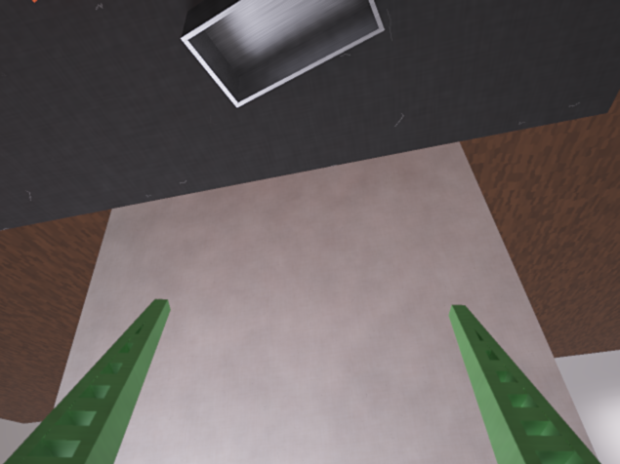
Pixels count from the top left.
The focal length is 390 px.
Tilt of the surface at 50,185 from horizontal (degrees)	0
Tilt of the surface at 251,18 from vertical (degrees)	90
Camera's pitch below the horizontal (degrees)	36
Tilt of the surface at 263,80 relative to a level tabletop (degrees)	90
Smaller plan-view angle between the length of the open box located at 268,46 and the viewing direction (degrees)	66
